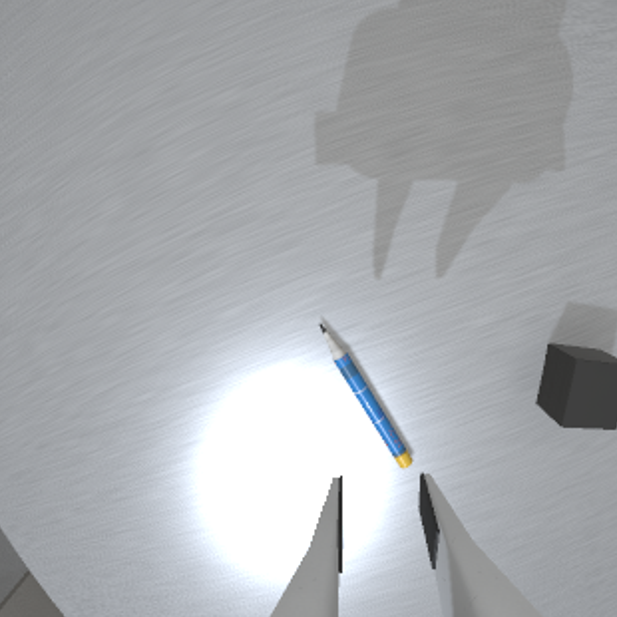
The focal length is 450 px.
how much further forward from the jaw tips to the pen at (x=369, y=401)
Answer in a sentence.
The approach depth from the fingertips to the pen at (x=369, y=401) is about 10.3 cm.
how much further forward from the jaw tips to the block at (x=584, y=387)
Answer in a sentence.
The approach depth from the fingertips to the block at (x=584, y=387) is about 7.3 cm.
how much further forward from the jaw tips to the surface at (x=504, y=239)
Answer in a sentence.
The approach depth from the fingertips to the surface at (x=504, y=239) is about 11.6 cm.
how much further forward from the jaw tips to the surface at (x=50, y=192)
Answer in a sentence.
The approach depth from the fingertips to the surface at (x=50, y=192) is about 11.6 cm.
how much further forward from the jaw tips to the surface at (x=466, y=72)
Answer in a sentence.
The approach depth from the fingertips to the surface at (x=466, y=72) is about 11.9 cm.
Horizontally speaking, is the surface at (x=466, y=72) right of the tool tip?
Yes
